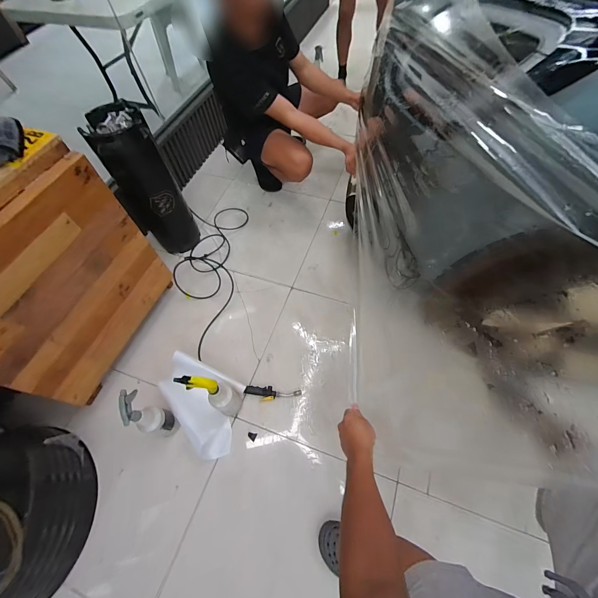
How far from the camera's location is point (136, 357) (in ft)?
3.831

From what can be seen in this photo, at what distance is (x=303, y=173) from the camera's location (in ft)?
4.128

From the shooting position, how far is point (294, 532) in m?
1.003

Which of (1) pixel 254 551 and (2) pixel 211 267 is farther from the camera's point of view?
(2) pixel 211 267

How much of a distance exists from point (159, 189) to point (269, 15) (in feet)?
2.516

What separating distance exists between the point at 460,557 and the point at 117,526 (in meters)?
1.123

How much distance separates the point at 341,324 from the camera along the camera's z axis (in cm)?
128.2

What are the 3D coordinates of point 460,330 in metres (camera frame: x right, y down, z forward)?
(0.617, 0.121, 1.119)

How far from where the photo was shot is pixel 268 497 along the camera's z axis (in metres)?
1.029

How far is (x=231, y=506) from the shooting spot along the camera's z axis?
1004 millimetres

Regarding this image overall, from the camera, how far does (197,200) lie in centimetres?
177.9

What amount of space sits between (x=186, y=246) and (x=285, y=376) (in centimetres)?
82.2

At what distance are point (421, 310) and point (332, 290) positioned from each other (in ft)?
1.230

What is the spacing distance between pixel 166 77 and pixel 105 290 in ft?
6.413

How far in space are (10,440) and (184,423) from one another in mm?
454

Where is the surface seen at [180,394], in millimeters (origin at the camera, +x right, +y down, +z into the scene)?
(-410, 330, 1016)

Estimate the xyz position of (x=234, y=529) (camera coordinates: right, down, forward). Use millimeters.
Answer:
(-219, 778, 991)

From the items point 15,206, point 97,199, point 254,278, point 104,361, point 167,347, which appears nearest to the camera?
point 15,206

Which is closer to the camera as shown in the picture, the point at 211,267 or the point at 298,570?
the point at 298,570

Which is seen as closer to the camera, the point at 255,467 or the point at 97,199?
the point at 97,199

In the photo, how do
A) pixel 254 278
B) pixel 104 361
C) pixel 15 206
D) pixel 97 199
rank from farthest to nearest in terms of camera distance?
pixel 254 278, pixel 104 361, pixel 97 199, pixel 15 206

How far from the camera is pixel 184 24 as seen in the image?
1957mm

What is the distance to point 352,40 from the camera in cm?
185.8
